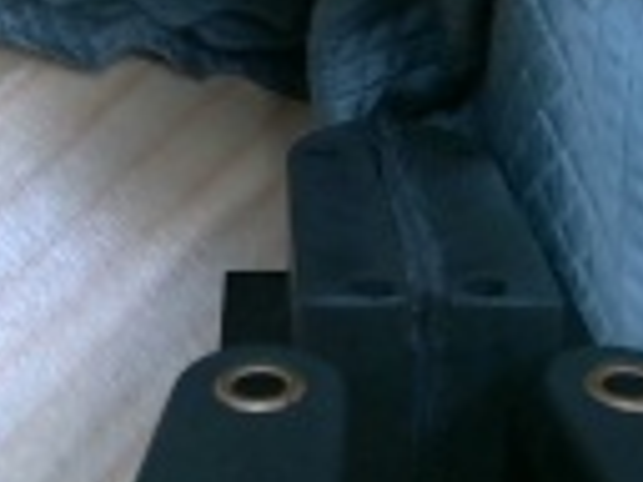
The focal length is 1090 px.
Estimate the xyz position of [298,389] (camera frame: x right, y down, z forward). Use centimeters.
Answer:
(-0.2, 0.9, 7.1)

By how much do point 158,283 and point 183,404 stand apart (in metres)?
0.047

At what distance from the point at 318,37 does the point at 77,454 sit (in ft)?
0.155

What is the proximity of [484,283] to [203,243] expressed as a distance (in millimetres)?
46

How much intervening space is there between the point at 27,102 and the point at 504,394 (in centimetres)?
7.0

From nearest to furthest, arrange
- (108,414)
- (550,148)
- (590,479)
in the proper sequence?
(590,479) < (550,148) < (108,414)

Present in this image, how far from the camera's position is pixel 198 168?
0.398ft

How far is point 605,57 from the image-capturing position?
0.091 m

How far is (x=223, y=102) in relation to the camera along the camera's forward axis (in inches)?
4.91

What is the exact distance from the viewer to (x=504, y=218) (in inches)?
3.41

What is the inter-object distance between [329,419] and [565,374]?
0.016 meters

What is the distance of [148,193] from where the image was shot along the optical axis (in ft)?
0.394

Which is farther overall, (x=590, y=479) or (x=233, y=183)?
(x=233, y=183)

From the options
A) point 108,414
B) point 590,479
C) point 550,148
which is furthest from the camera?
point 108,414

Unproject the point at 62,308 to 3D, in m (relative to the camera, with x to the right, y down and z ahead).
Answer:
(-0.027, 0.007, 0.114)

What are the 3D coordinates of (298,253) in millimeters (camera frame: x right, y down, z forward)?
(-2, 1, 82)

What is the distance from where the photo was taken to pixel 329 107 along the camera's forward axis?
0.103 metres

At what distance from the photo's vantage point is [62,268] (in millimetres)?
116

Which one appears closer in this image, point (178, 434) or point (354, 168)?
point (178, 434)

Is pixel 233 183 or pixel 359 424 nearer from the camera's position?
pixel 359 424

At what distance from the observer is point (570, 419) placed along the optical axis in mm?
69

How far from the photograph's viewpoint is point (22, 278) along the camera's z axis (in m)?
0.115
